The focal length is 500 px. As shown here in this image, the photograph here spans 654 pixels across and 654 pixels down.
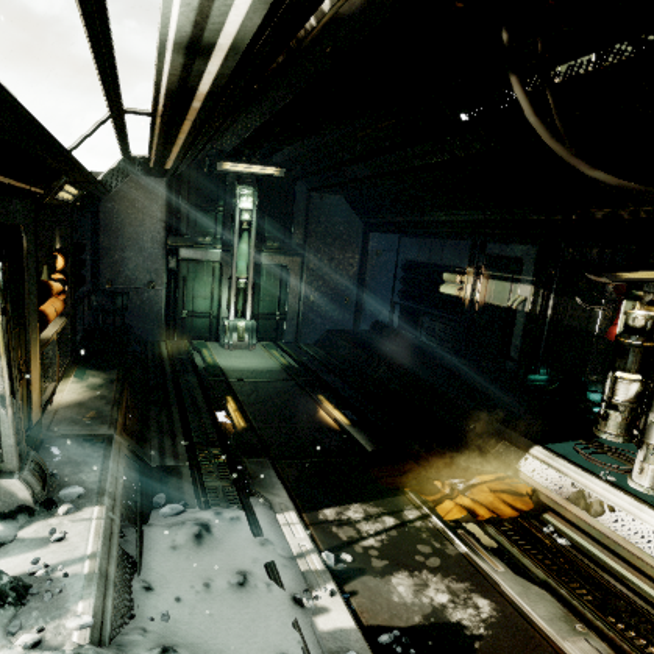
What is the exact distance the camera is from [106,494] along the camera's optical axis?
4.39 meters

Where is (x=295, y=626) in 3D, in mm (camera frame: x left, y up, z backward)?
(254, -2272, -3699)

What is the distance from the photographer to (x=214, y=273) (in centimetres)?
1276

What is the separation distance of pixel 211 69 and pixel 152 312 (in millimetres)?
9558

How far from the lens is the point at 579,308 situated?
33.0 ft

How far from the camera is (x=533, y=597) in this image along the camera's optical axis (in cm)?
445

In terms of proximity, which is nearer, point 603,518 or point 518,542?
point 518,542

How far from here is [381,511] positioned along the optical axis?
221 inches

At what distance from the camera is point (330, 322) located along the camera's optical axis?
557 inches

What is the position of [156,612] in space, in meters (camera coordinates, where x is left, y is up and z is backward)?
(1.27, -2.11, -3.49)

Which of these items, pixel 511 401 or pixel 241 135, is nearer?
pixel 511 401

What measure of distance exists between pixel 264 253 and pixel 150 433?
23.5ft

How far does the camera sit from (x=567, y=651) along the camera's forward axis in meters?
3.92

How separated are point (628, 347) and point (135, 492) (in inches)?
225

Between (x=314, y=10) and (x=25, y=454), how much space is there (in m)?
4.14

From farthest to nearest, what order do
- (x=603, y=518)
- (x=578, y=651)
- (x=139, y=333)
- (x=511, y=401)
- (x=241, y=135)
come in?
1. (x=139, y=333)
2. (x=241, y=135)
3. (x=511, y=401)
4. (x=603, y=518)
5. (x=578, y=651)

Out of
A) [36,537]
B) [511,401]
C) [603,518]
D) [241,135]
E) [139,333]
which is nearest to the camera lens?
[36,537]

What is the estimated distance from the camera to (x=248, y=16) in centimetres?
274

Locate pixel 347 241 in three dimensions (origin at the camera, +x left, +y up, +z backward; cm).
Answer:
(-45, 232, -1385)

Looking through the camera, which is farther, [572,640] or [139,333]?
[139,333]

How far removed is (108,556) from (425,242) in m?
11.0

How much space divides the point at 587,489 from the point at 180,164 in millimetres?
8368

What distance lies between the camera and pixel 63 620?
9.51 ft
